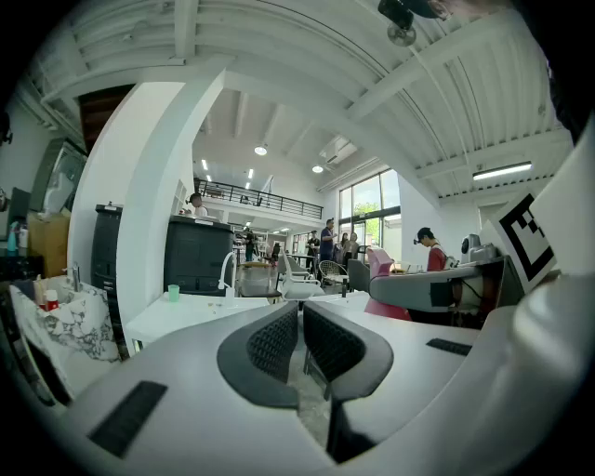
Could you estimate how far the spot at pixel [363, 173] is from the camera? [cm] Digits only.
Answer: 560.9
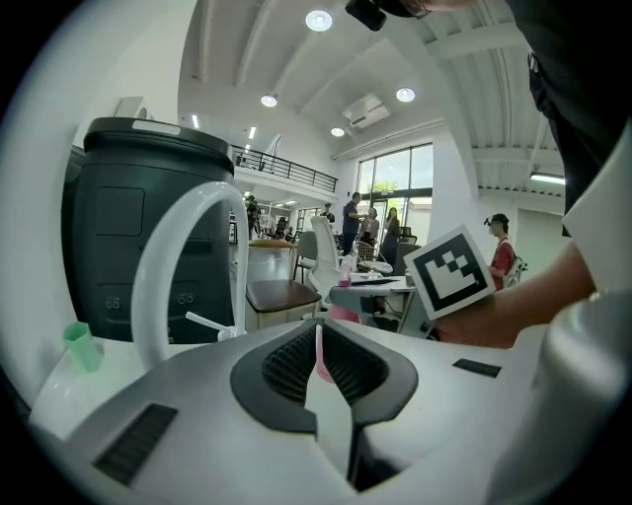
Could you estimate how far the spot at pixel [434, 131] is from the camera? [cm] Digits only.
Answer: 320.2
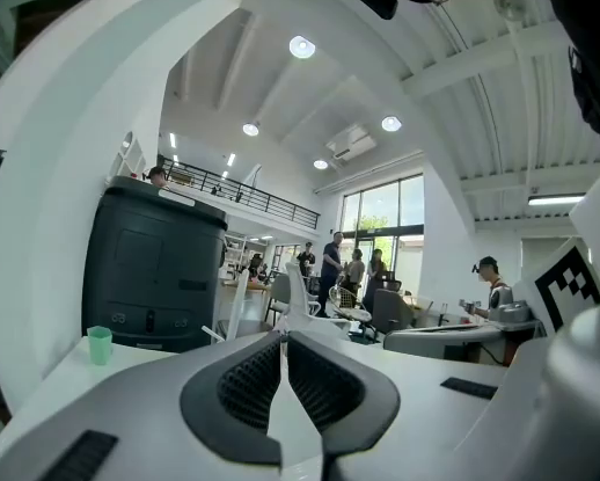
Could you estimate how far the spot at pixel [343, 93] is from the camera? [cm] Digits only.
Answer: 393.2
